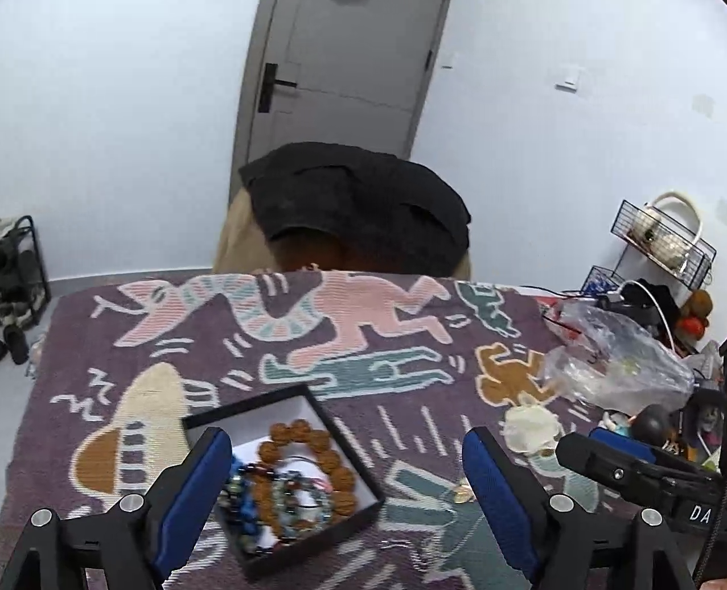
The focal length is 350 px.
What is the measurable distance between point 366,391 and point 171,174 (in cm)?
147.4

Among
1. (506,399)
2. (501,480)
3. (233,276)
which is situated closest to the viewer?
(501,480)

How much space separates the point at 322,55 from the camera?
4.295ft

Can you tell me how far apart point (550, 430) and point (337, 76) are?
5.285ft

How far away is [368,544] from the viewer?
0.708 feet

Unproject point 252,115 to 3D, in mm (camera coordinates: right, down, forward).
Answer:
(-473, -808, 1355)

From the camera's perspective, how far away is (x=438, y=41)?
142.4 centimetres

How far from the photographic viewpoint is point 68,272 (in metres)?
1.314

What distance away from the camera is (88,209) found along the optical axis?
1.227 metres

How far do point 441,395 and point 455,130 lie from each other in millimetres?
1399

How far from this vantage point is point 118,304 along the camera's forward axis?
0.351m

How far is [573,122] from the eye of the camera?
89.7 cm

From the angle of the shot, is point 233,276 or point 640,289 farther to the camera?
point 640,289

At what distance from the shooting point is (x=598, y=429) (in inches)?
8.65

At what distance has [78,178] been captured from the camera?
112.9 cm

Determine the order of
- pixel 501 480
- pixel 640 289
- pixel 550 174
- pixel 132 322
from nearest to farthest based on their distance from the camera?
1. pixel 501 480
2. pixel 132 322
3. pixel 640 289
4. pixel 550 174

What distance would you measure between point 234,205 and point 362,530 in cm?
60.2

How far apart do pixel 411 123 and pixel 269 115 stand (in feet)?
2.387

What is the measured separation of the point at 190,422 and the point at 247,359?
14.1 centimetres

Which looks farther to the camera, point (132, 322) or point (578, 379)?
point (578, 379)

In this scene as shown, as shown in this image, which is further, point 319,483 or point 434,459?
point 434,459

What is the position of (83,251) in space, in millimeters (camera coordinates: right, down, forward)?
(-1362, -264, 1312)

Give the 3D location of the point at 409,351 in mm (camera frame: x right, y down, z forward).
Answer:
(57, 70, 430)
